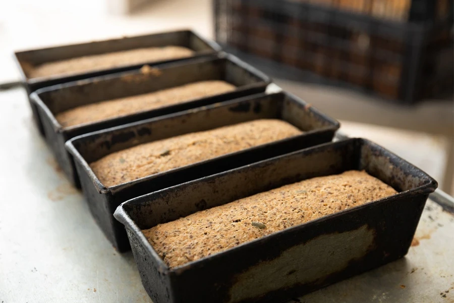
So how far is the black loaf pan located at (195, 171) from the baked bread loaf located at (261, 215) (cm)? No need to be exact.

9 cm

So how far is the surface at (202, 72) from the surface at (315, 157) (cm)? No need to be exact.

29 cm

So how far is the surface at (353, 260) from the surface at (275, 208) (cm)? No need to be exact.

8 cm

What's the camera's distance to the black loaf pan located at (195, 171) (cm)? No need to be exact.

71 cm

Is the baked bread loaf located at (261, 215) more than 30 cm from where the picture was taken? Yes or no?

yes

